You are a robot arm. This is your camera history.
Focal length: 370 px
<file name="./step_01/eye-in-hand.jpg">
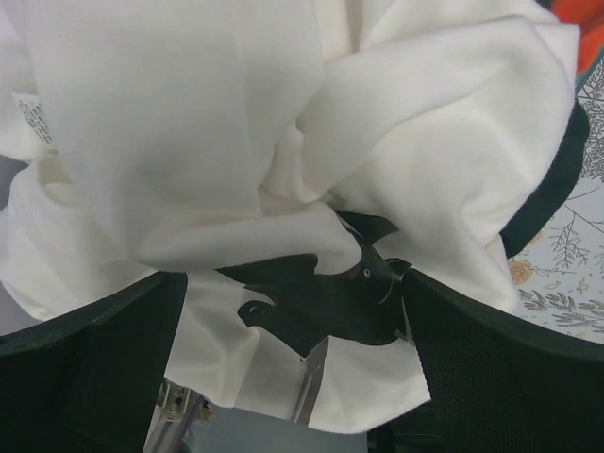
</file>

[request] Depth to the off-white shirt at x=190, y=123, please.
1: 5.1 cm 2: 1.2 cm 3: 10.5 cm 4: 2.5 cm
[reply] 3
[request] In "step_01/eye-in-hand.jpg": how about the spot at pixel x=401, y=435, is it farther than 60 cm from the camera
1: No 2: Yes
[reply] 1
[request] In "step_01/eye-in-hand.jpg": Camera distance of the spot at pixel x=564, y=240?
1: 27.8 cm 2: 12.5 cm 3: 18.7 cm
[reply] 1
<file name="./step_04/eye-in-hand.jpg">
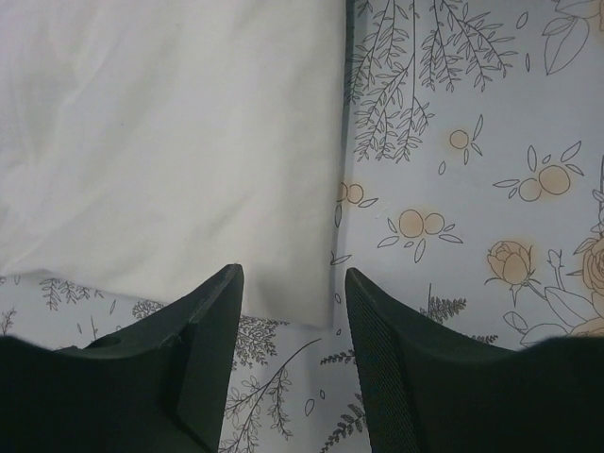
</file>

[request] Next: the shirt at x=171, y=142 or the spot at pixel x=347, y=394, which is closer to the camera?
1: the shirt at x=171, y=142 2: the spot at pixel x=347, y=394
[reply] 2
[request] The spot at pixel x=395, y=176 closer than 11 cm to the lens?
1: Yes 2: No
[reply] 2
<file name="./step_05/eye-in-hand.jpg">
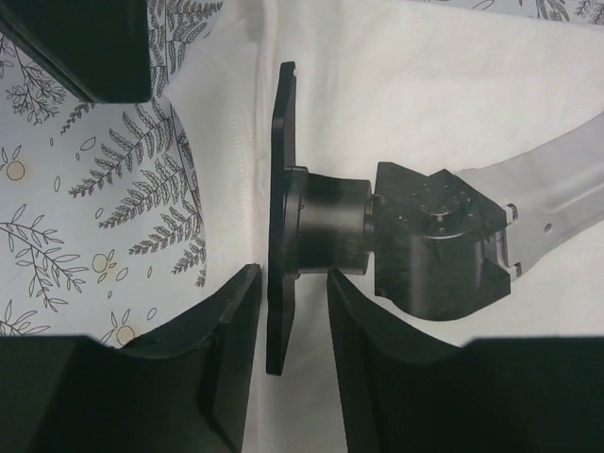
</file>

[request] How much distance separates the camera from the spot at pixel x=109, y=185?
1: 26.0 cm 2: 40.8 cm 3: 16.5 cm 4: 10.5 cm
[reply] 3
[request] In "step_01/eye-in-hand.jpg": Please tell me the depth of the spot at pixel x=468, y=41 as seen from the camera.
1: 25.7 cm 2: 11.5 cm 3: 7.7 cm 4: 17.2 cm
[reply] 2
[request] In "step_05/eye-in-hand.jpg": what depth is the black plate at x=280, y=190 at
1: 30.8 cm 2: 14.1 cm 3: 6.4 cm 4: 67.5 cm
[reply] 2
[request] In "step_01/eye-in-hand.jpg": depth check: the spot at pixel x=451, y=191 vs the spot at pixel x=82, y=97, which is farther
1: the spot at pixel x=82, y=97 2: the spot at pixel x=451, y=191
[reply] 2
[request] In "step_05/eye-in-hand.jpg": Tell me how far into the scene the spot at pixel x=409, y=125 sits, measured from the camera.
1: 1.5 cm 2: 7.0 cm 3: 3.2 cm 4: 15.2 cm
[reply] 4
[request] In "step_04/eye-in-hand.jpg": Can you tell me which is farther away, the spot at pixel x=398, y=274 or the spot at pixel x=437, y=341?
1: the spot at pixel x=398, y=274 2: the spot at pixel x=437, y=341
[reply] 1
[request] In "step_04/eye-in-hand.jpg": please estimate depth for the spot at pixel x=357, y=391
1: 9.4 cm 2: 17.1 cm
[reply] 2
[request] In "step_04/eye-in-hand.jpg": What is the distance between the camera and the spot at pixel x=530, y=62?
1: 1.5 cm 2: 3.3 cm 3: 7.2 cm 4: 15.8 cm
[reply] 4
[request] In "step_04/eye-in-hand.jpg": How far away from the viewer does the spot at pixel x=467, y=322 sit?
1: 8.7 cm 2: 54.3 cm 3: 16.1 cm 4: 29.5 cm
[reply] 3
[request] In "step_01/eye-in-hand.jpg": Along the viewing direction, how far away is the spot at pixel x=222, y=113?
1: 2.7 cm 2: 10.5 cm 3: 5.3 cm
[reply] 2
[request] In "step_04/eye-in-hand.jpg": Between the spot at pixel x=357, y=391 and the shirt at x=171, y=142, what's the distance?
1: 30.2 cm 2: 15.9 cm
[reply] 2
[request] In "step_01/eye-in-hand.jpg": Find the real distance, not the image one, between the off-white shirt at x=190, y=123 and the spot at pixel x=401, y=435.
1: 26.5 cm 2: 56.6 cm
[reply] 1
